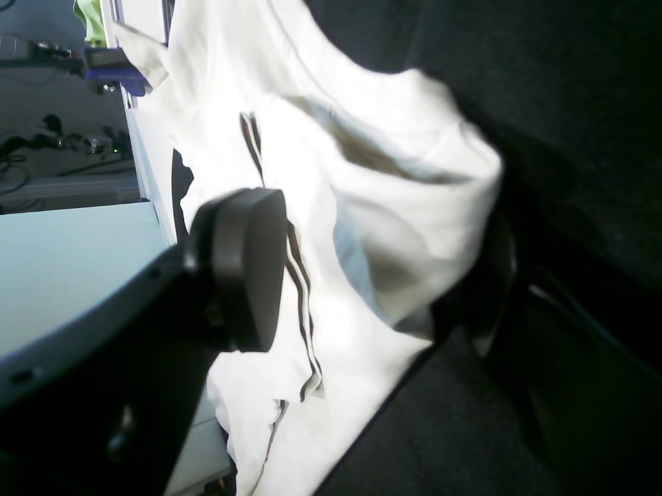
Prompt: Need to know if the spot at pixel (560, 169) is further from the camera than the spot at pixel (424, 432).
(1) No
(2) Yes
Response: (1) No

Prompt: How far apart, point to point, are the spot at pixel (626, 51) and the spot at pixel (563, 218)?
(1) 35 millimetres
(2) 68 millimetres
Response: (1) 35 millimetres

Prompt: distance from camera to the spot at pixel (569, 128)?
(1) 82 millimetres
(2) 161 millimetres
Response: (1) 82 millimetres

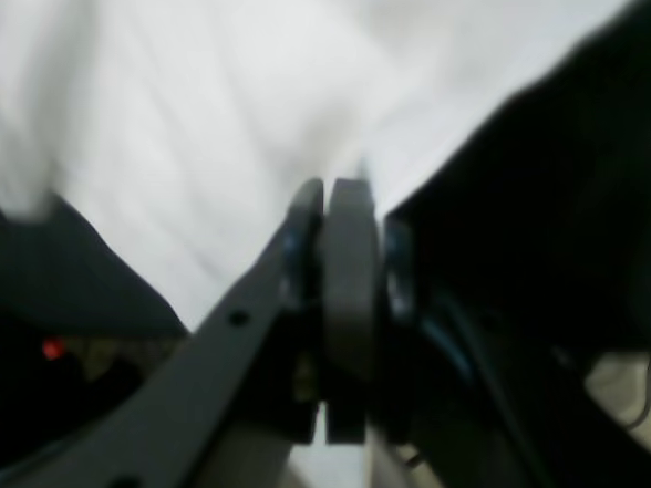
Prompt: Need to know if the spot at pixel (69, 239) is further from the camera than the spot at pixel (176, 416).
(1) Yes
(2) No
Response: (1) Yes

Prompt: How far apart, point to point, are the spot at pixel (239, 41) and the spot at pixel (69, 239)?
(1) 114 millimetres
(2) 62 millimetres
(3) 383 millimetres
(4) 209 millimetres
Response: (1) 114 millimetres

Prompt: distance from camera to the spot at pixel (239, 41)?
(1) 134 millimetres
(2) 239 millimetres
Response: (1) 134 millimetres

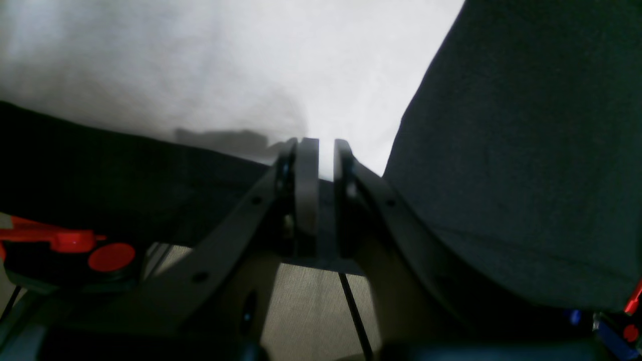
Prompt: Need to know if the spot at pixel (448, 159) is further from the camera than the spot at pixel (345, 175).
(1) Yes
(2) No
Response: (1) Yes

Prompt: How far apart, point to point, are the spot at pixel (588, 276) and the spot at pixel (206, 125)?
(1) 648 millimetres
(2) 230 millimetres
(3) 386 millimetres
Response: (3) 386 millimetres

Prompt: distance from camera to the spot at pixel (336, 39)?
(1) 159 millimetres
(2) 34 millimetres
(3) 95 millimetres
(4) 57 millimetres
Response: (1) 159 millimetres

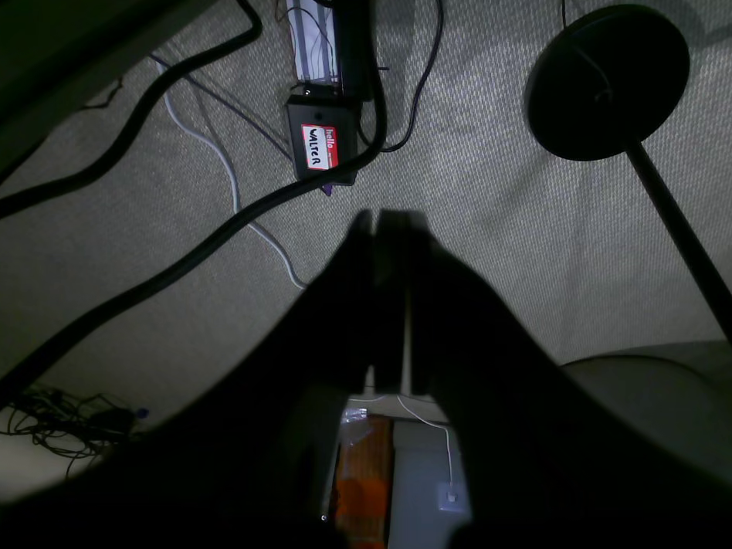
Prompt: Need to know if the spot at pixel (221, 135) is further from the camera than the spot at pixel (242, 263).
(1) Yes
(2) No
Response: (2) No

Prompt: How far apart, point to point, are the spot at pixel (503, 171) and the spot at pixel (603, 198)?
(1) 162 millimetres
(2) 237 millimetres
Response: (1) 162 millimetres

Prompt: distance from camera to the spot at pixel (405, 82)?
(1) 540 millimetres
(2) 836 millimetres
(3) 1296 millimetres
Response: (1) 540 millimetres

